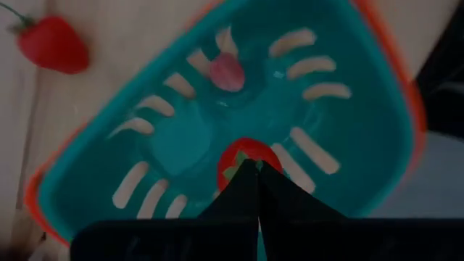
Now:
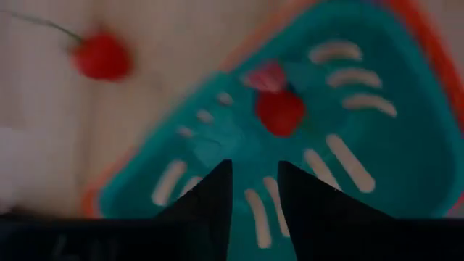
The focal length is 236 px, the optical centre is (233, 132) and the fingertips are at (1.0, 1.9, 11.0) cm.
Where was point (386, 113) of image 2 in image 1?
[341, 97]
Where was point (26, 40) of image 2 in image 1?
out of view
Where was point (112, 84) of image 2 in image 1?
[65, 77]
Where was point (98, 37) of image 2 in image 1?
[47, 18]
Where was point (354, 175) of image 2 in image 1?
[320, 163]
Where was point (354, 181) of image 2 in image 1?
[320, 168]
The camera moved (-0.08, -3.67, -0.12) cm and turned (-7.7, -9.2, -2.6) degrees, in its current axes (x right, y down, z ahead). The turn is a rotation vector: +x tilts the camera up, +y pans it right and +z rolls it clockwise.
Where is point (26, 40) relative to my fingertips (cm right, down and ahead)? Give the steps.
Match in image 1: out of view, so can't triangulate
Estimated depth ≈ 19.9 cm
Right of the camera ≈ -17.7 cm
Down from the camera ≈ -7.9 cm
Offset = (right, down, depth) - fingertips = (-17.7, -7.9, 19.9) - (1.0, 1.9, 11.0) = (-18.7, -9.8, 8.9) cm
Is that point where the fingertips would close? no
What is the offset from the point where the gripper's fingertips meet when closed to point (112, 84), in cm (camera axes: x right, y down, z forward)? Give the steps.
Match in image 1: (65, 77)
Lens distortion: small
Corrected for the turn = (65, 77) rotated by (7.7, 9.2, 2.6) degrees = (114, 43)
Disparity in y = 43 - 84 = -41 px
Pixels from centre = 43 - 132 = -89 px
Depth = (focal length * move down - pixels from centre * move ahead) / disparity = (236 * (-3.67) - (-89) * (-0.12)) / (-41) = (-866.12 - 10.68) / (-41) = -876.8 / (-41) = 21.4 cm
Right of the camera ≈ -11.2 cm
Down from the camera ≈ -4.4 cm
Offset = (right, down, depth) - fingertips = (-11.2, -4.4, 21.4) - (1.0, 1.9, 11.0) = (-12.2, -6.3, 10.4) cm
Is that point where the fingertips would close? no
